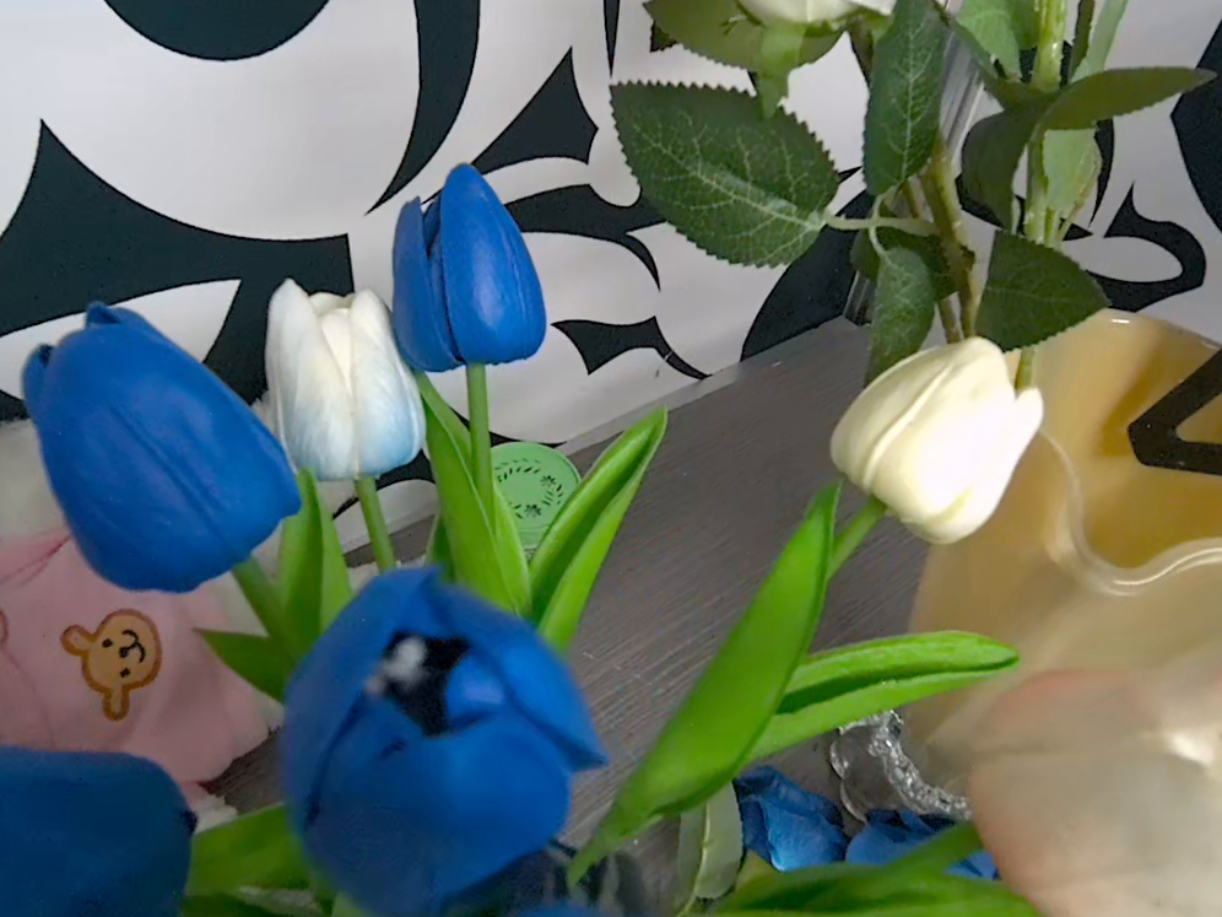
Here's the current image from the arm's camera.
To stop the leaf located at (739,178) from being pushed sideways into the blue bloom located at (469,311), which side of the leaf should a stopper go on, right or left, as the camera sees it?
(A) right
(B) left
B
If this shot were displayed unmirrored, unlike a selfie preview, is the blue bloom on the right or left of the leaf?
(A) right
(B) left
B
